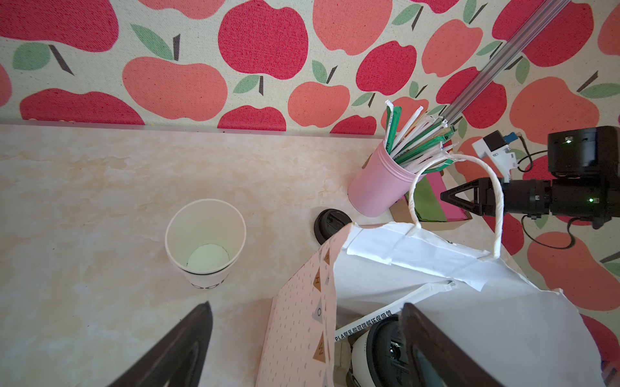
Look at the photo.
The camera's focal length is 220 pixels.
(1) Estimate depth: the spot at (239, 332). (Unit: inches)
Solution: roughly 13 in
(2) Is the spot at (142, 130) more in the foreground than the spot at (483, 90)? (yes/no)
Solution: yes
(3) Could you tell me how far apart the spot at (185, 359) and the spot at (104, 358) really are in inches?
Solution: roughly 12 in
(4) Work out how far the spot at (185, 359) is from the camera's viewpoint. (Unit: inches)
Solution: roughly 3 in
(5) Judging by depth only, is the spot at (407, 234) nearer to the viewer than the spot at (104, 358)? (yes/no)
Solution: yes
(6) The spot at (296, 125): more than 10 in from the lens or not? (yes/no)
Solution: yes
